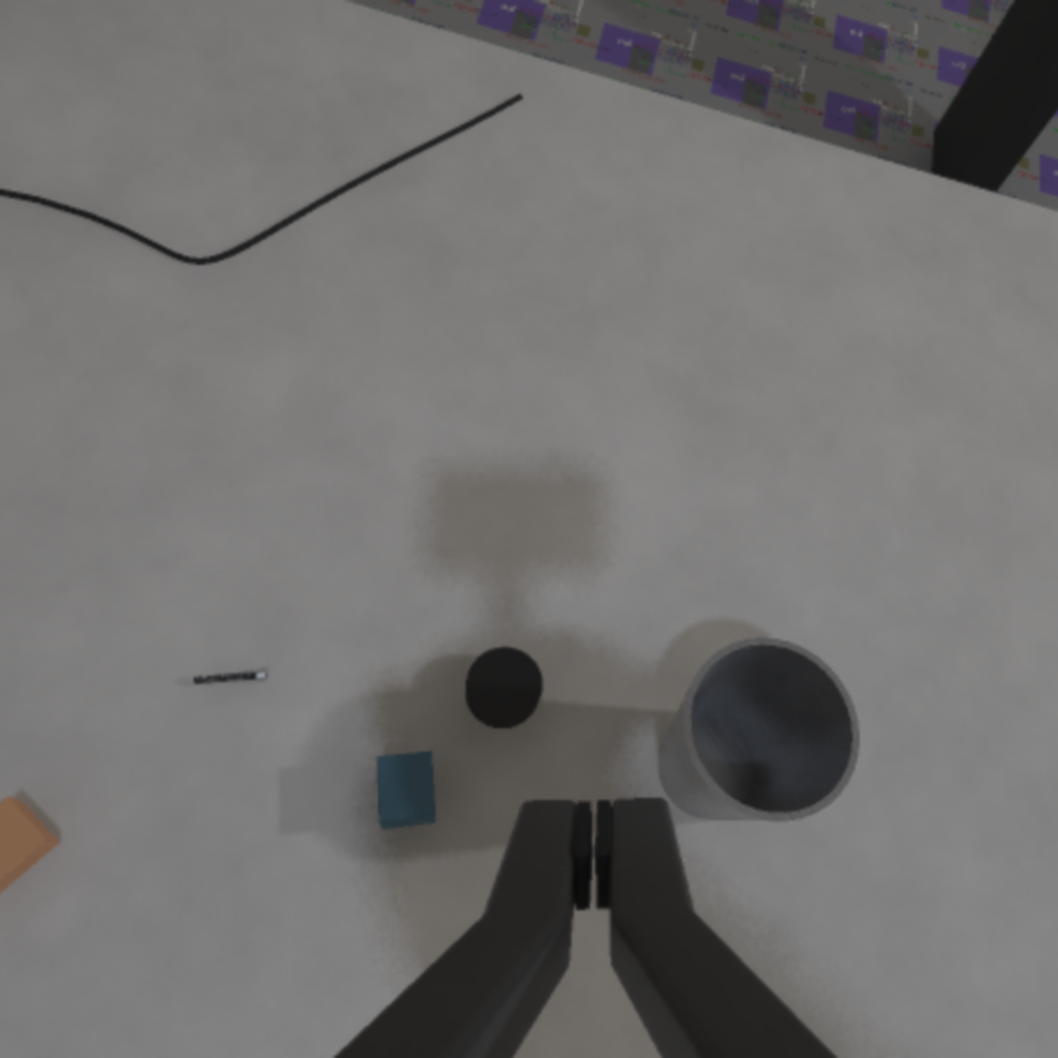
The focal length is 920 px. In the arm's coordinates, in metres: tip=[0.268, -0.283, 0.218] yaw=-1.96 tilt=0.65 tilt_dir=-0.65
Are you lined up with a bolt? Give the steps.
Bolt: at (233, 676)
Going straight down, the gripper lands at: (494, 896)
Gap right in the picture ~ -0.117 m
Gap up in the picture ~ 0.094 m
Picture right, in the arm's axes = (cos(yaw), sin(yaw)) = (cos(-1.96), sin(-1.96)) = (-0.379, -0.925)
Picture up, in the arm's axes = (-sin(yaw), cos(yaw)) = (0.925, -0.379)
Move = gap right * picture right + gap up * picture up = -0.117 * (-0.379, -0.925) + 0.094 * (0.925, -0.379) = (0.131, 0.073) m
Target = tip + move = (0.268, -0.283) + (0.131, 0.073) = (0.399, -0.210) m
Distance to move = sqrt(0.131**2 + 0.073**2) = 0.150 m
Lined up (within 0.02 m)? 0.150 >= 0.02, so no
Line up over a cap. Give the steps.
Cap: at (503, 688)
Going straight down, the gripper lands at: (494, 896)
Gap right in the picture ~ 0.000 m
Gap up in the picture ~ 0.089 m
Picture right, in the arm's axes = (cos(yaw), sin(yaw)) = (cos(-1.96), sin(-1.96)) = (-0.379, -0.925)
Picture up, in the arm's axes = (-sin(yaw), cos(yaw)) = (0.925, -0.379)
Move = gap right * picture right + gap up * picture up = 0.000 * (-0.379, -0.925) + 0.089 * (0.925, -0.379) = (0.082, -0.034) m
Target = tip + move = (0.268, -0.283) + (0.082, -0.034) = (0.350, -0.317) m
Distance to move = sqrt(0.082**2 + (-0.034)**2) = 0.089 m
Lined up before the move (within 0.02 m)? 0.089 >= 0.02, so no
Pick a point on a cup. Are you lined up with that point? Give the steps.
Cup: at (759, 736)
Going straight down, the gripper lands at: (494, 896)
Gap right in the picture ~ 0.120 m
Gap up in the picture ~ 0.068 m
Picture right, in the arm's axes = (cos(yaw), sin(yaw)) = (cos(-1.96), sin(-1.96)) = (-0.379, -0.925)
Picture up, in the arm's axes = (-sin(yaw), cos(yaw)) = (0.925, -0.379)
Move = gap right * picture right + gap up * picture up = 0.120 * (-0.379, -0.925) + 0.068 * (0.925, -0.379) = (0.017, -0.137) m
Target = tip + move = (0.268, -0.283) + (0.017, -0.137) = (0.285, -0.420) m
Distance to move = sqrt(0.017**2 + (-0.137)**2) = 0.138 m
Lined up (within 0.02 m)? 0.138 >= 0.02, so no
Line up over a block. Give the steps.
Block: at (406, 789)
Going straight down, the gripper lands at: (494, 896)
Gap right in the picture ~ -0.039 m
Gap up in the picture ~ 0.041 m
Picture right, in the arm's axes = (cos(yaw), sin(yaw)) = (cos(-1.96), sin(-1.96)) = (-0.379, -0.925)
Picture up, in the arm's axes = (-sin(yaw), cos(yaw)) = (0.925, -0.379)
Move = gap right * picture right + gap up * picture up = -0.039 * (-0.379, -0.925) + 0.041 * (0.925, -0.379) = (0.053, 0.021) m
Target = tip + move = (0.268, -0.283) + (0.053, 0.021) = (0.321, -0.262) m
Distance to move = sqrt(0.053**2 + 0.021**2) = 0.057 m
Lined up before the move (within 0.02 m)? 0.057 >= 0.02, so no
